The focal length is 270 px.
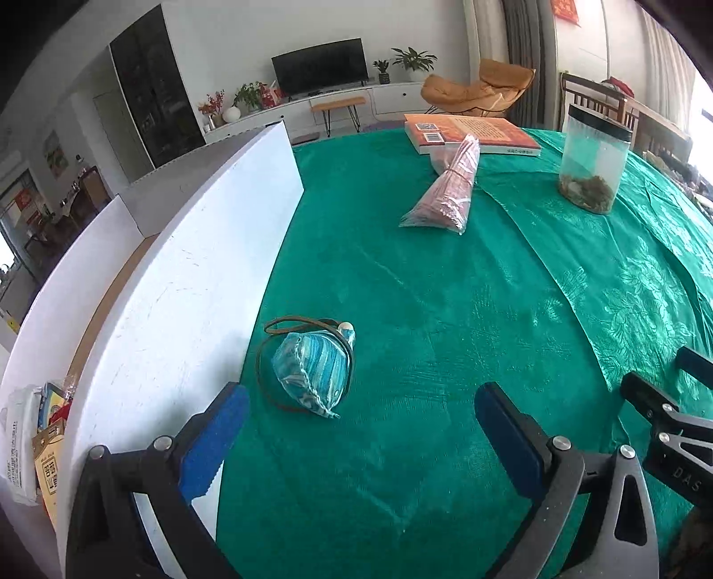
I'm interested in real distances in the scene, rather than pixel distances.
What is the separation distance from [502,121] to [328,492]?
1.919 ft

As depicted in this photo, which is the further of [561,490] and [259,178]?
[259,178]

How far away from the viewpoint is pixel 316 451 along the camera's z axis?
131 millimetres

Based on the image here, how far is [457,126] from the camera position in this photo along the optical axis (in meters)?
0.358

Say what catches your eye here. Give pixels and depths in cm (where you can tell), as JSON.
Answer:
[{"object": "black lid", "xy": [600, 123]}, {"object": "small teal knitted pouch", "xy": [311, 369], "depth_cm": 12.6}, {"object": "orange book", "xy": [473, 129], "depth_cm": 34.9}, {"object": "pink wrapped roll", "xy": [450, 187], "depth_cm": 22.1}, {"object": "open cardboard box", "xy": [178, 303], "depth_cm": 11.3}, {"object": "green cloth", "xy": [445, 356], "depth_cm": 15.5}]

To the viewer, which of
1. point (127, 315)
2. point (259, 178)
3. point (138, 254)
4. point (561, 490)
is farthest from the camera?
point (138, 254)

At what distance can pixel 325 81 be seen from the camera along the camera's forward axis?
195.6cm

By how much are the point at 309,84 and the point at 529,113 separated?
206.6 centimetres

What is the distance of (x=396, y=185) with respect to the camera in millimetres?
294

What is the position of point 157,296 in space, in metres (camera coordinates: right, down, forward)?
(-0.092, -0.004, 0.099)

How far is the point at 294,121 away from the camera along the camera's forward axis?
212.9 cm

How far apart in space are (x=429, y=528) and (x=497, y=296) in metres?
0.152

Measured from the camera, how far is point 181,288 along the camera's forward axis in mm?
116

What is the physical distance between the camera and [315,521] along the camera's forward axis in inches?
4.16

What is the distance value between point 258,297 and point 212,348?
0.230ft

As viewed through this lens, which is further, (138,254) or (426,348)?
(138,254)

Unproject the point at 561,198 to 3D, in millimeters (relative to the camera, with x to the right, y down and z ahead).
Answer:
(239, -128, 244)

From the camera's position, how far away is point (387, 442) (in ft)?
0.425
